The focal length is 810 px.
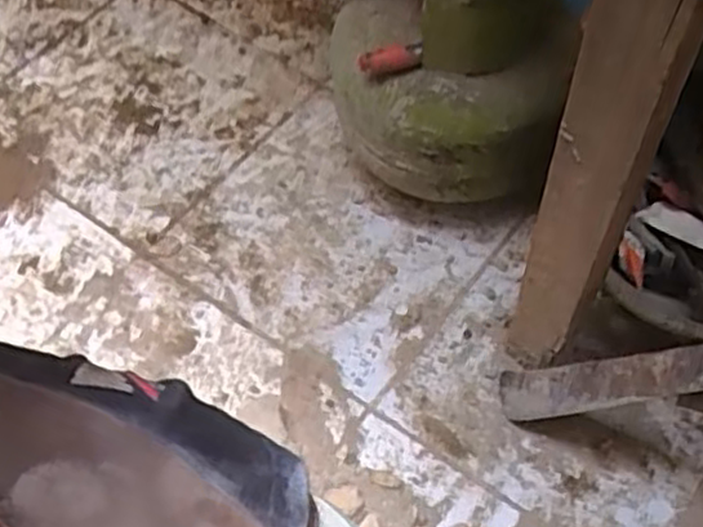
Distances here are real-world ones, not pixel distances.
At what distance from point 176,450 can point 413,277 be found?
0.582 m

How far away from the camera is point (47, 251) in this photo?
90.1 cm

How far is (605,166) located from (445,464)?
35.9cm

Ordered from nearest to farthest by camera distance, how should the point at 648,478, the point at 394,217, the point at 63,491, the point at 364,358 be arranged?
the point at 63,491 → the point at 648,478 → the point at 364,358 → the point at 394,217

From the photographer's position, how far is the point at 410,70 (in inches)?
29.44

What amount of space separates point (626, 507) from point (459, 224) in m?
0.353

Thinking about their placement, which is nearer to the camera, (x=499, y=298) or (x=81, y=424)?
(x=81, y=424)

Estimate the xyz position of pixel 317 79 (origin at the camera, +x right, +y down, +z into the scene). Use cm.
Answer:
(-3.8, -22.4, 101.4)

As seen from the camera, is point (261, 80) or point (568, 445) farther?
point (261, 80)

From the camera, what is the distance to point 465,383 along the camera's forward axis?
795 millimetres

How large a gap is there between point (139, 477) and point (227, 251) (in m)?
0.613

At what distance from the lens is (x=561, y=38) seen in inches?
29.51

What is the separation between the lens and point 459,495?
29.02 inches

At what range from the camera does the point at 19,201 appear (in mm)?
929

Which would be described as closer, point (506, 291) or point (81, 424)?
point (81, 424)

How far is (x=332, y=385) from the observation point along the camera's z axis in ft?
2.646

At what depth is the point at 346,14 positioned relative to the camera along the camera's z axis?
0.804 meters

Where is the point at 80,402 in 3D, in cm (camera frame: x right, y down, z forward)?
(-9.4, 5.0, 30.2)

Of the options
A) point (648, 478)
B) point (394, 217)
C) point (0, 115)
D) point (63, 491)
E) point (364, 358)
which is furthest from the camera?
point (0, 115)

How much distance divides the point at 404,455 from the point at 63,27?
0.684m

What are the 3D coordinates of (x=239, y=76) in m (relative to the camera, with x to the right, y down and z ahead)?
(-0.131, -0.224, 1.014)

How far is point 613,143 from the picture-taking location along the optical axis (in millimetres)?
488

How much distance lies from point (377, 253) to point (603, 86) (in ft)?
1.400
